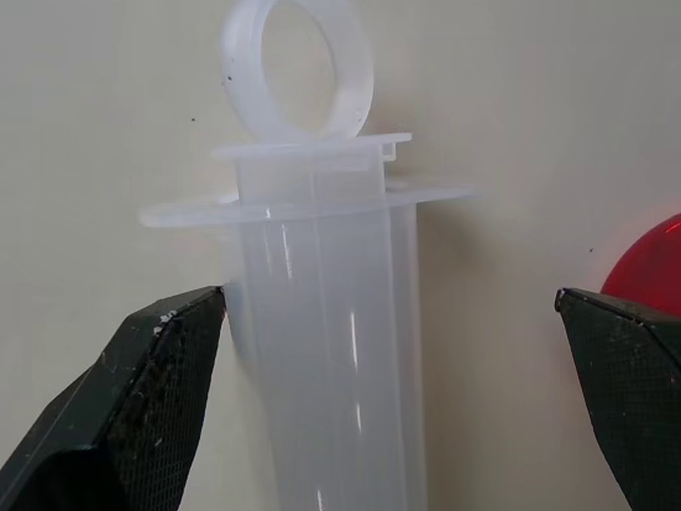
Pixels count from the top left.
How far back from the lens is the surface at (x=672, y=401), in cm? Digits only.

6.5

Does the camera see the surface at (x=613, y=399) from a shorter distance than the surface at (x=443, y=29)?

yes

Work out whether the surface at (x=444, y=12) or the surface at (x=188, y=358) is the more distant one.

surface at (x=444, y=12)

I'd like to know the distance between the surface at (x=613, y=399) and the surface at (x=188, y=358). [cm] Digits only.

7.1

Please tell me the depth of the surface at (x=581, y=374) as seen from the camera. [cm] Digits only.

9.2

